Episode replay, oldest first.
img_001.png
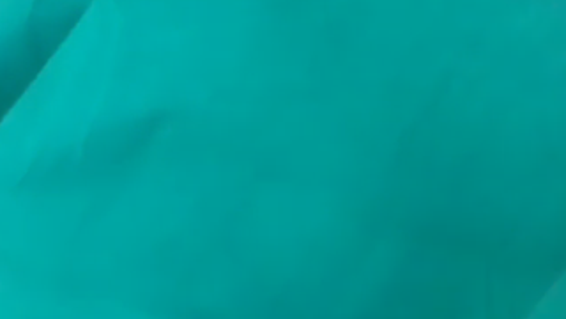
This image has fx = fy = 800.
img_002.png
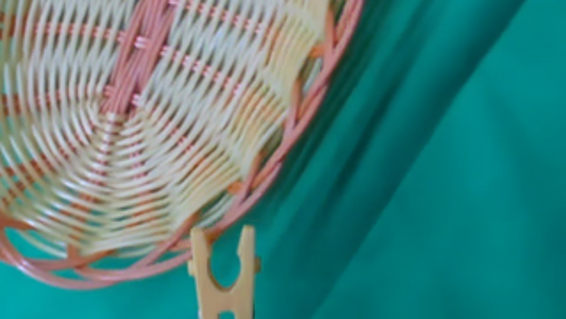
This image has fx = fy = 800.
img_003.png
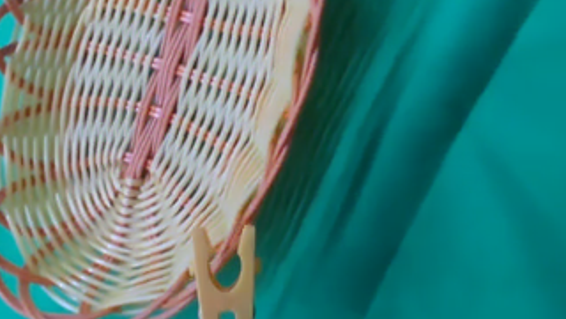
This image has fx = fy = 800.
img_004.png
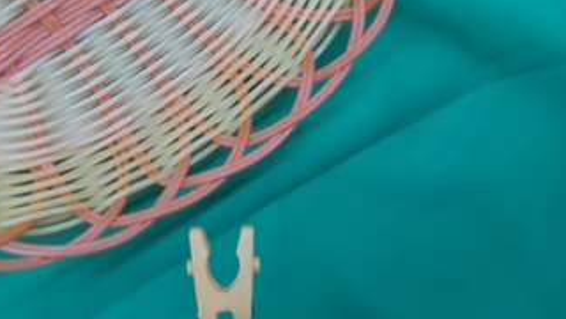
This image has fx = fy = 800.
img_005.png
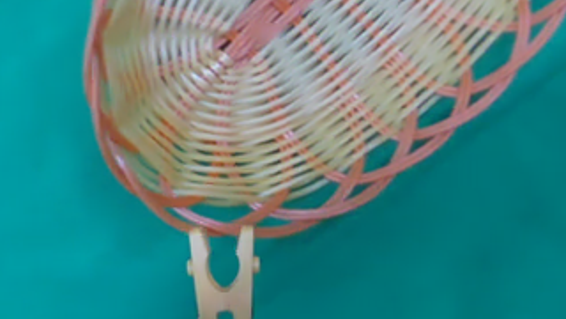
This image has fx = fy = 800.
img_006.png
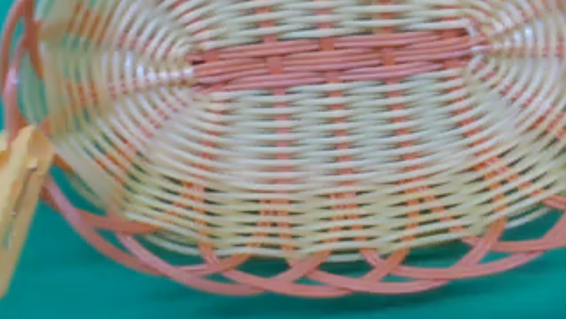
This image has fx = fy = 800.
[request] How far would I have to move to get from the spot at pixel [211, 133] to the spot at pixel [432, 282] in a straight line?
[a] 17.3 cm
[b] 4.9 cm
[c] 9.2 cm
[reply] c
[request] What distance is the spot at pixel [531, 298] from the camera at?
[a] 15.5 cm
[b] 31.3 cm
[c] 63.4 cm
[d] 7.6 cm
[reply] b
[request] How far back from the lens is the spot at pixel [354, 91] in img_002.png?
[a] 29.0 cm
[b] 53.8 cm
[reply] a
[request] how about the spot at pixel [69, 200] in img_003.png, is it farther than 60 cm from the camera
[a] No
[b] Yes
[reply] a
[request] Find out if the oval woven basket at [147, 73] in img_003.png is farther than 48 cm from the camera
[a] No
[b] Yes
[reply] a
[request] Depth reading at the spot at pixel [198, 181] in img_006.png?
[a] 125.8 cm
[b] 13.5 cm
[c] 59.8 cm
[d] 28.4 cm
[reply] d
